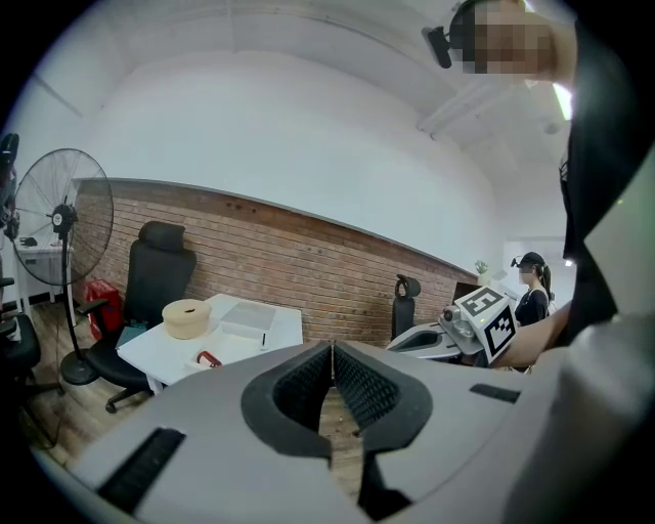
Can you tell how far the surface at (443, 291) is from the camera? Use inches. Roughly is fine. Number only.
62

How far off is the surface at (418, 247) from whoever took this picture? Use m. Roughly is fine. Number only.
1.23

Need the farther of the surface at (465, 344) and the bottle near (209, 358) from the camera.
bottle near (209, 358)

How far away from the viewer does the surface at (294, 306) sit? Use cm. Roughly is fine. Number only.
111

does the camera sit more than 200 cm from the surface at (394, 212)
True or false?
False.

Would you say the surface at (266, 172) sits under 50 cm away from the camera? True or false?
False.

